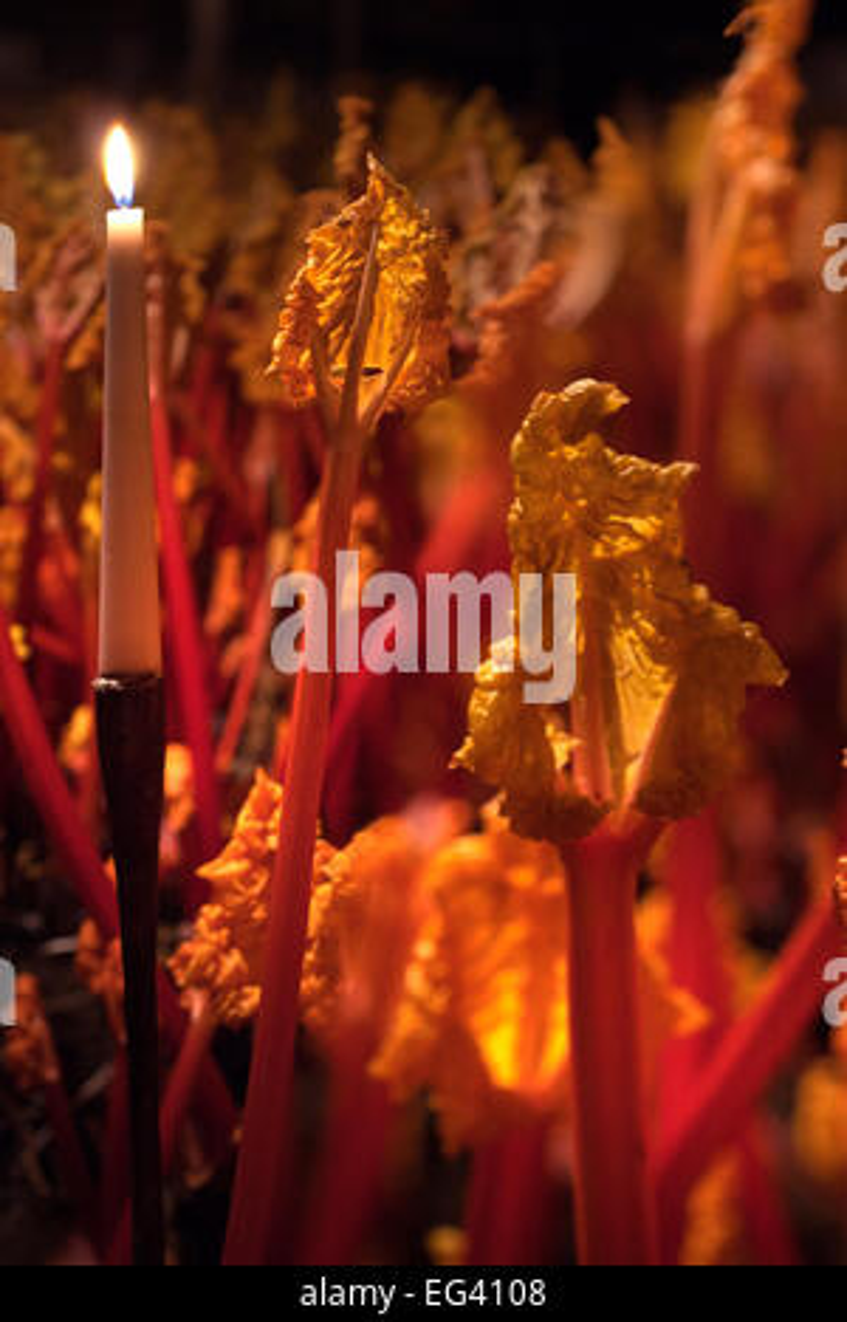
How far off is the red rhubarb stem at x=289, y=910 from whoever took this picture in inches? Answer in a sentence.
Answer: As far as I can tell, the red rhubarb stem at x=289, y=910 is 36.8 inches from the camera.
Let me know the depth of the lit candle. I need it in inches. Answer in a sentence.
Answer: The depth of the lit candle is 34.1 inches.
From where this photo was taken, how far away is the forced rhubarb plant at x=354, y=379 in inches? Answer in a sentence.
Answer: The forced rhubarb plant at x=354, y=379 sits 36.0 inches from the camera.
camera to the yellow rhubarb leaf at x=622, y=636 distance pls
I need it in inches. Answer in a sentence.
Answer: The distance between the camera and the yellow rhubarb leaf at x=622, y=636 comes out to 36.7 inches.
